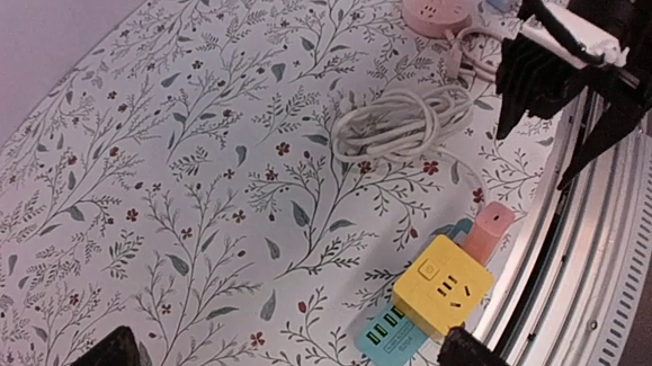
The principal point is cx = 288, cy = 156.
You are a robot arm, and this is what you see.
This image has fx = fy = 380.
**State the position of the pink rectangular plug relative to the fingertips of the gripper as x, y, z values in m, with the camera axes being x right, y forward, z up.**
(0.171, 0.191, 0.001)

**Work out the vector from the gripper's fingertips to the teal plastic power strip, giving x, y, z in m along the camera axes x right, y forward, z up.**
(0.087, 0.203, -0.104)

